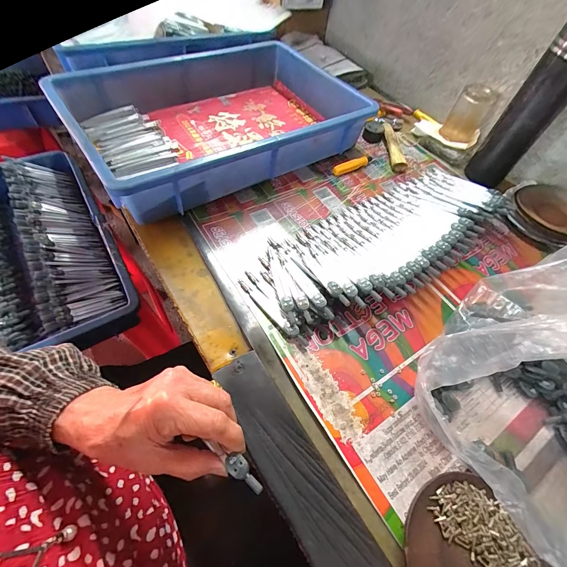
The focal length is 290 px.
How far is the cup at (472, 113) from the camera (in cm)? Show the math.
Edge pixels: (485, 85), (452, 142)
Real size ≈ 12.0 cm
Size in the image = √((485 − 452)² + (142 − 85)²) = 66 px
Distance = focal length × real size ÷ size in the image = 290 × 12.0 ÷ 66 = 52.7 cm
